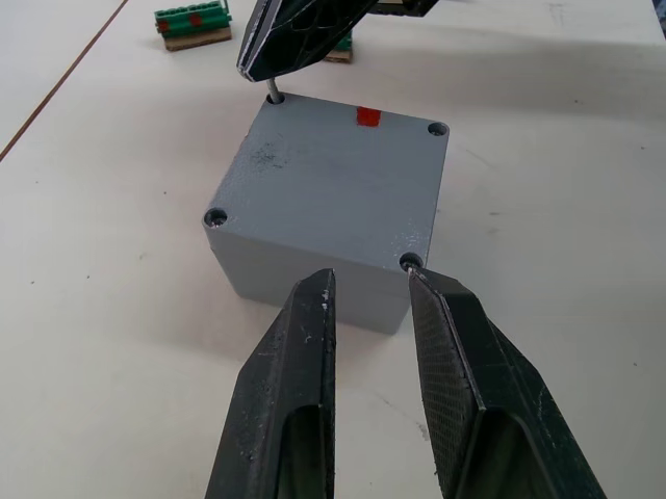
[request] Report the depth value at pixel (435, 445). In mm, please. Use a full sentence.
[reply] Looking through the camera, pixel (435, 445) is about 77 mm away.
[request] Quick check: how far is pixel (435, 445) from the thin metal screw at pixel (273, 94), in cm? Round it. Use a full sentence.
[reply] Taking depth into account, pixel (435, 445) and the thin metal screw at pixel (273, 94) are 14 cm apart.
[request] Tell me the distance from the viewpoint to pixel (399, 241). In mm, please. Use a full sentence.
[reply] The range from the camera to pixel (399, 241) is 131 mm.
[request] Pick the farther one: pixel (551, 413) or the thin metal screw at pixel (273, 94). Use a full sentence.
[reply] Seen from the camera, of pixel (551, 413) and the thin metal screw at pixel (273, 94) the further one is the thin metal screw at pixel (273, 94).
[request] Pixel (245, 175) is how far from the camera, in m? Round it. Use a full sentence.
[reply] Pixel (245, 175) is at a depth of 0.15 m.
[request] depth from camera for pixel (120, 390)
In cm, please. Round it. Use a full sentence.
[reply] In this image, the depth of pixel (120, 390) is roughly 16 cm.
